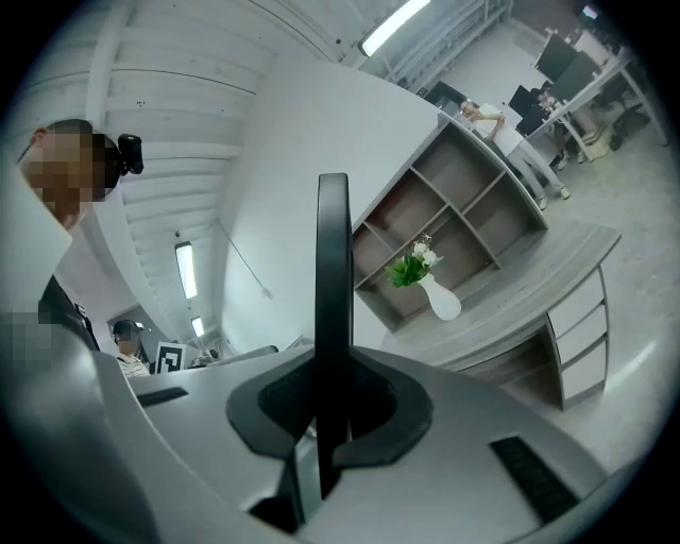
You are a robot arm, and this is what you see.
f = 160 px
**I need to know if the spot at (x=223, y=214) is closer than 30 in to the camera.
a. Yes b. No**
b

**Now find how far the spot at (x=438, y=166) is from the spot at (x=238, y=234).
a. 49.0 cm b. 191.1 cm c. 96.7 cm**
b

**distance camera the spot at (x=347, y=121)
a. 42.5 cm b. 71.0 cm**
b

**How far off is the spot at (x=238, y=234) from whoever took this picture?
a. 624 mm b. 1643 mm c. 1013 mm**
b

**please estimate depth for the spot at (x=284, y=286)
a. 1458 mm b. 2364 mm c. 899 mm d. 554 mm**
a

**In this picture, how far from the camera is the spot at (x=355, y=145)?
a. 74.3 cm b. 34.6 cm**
a

